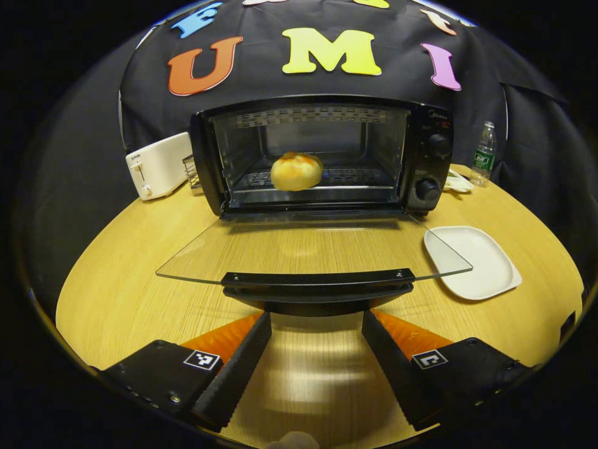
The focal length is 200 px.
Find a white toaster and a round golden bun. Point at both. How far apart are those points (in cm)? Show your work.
White toaster: at (157, 165), depth ≈ 30.8 cm
Round golden bun: at (296, 171), depth ≈ 22.1 cm
Gap across the image ≈ 34.3 cm
Depth gap = 30.8 - 22.1 = 8.7 cm
Distance = √(gap across the image² + depth gap²) = √(34.3² + 8.7²) = 35.4 cm
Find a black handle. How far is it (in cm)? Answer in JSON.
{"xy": [317, 284], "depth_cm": 10.9}
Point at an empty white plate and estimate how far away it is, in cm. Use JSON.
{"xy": [474, 262], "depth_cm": 19.0}
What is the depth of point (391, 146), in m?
0.241
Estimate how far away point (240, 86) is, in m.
0.411
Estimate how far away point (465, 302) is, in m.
0.149
